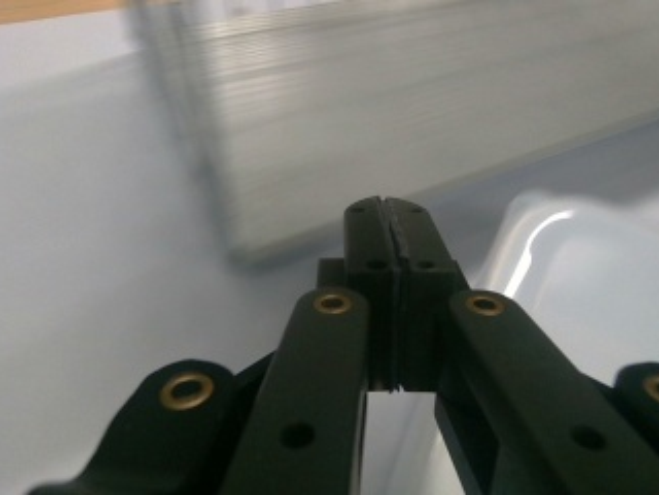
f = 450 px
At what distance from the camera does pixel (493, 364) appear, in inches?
2.5 in
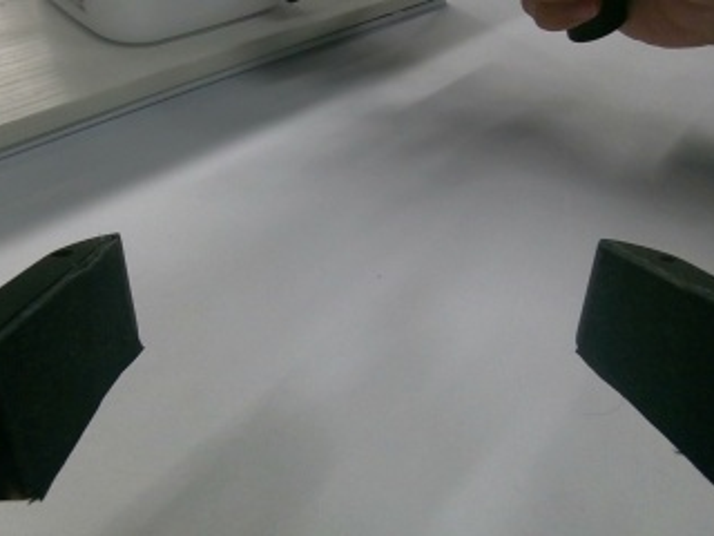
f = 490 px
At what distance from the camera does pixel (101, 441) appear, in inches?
5.0 in
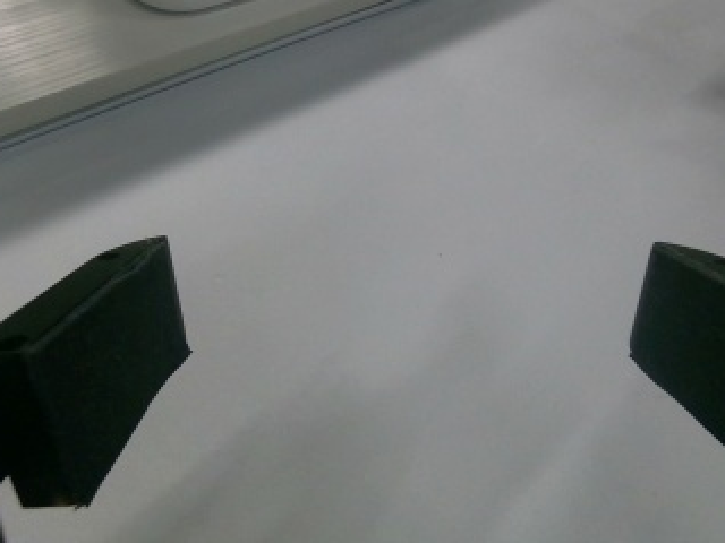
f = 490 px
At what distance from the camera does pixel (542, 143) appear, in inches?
8.6 in
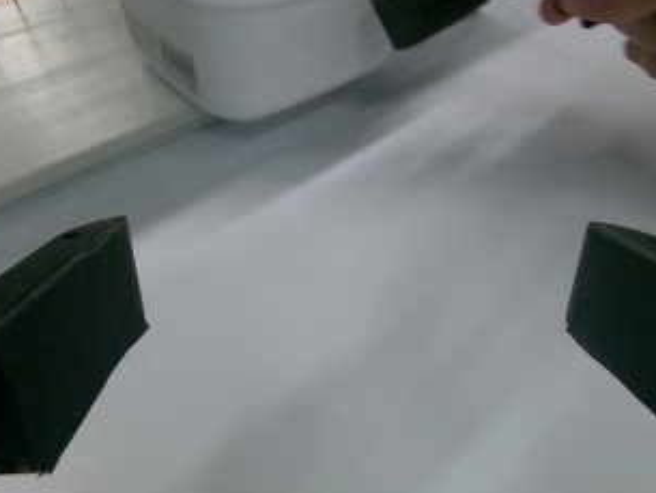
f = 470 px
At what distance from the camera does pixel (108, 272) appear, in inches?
3.2 in
